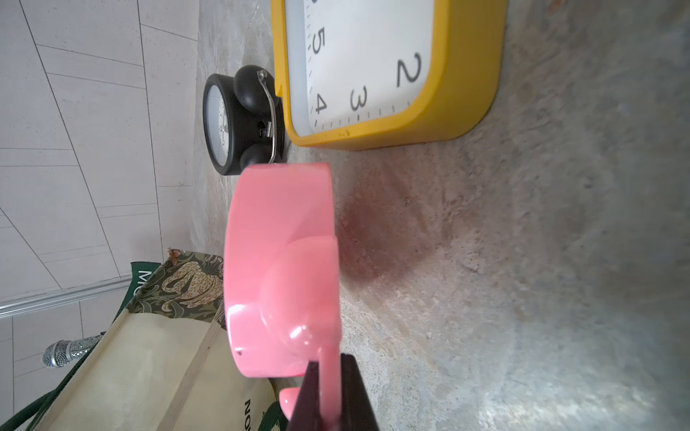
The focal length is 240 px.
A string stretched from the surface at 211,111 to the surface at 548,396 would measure 29.9 cm.
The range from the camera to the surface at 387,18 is 9.6 cm.
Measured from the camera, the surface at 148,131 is 49.0 cm away.
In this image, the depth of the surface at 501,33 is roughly 8.9 cm.
